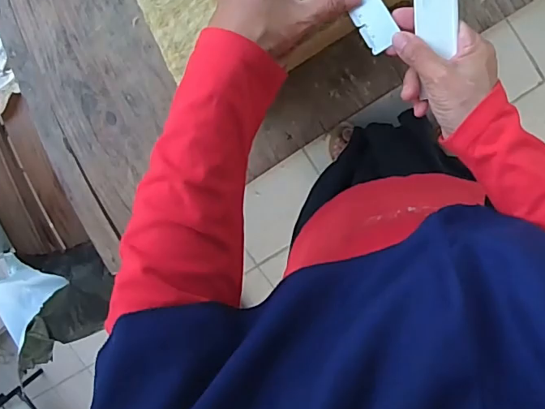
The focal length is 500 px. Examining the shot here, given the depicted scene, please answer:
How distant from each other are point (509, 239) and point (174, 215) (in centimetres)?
22.0

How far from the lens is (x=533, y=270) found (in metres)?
0.258

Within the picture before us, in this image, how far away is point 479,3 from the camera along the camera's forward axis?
0.397m

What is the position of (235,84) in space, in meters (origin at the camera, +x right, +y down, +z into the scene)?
(-0.027, -0.079, 0.330)

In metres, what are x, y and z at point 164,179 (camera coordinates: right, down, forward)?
(-0.073, -0.015, 0.332)

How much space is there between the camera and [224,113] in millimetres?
331

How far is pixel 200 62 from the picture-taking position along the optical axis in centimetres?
33.3

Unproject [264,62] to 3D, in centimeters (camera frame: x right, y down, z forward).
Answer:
(-0.8, -9.9, 34.5)

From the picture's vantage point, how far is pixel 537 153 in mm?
318

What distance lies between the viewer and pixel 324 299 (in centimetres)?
33.5

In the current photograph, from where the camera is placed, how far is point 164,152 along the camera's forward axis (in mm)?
333

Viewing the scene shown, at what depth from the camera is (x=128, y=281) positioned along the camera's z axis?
0.322 m

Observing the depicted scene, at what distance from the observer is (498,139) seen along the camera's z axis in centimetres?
32.1
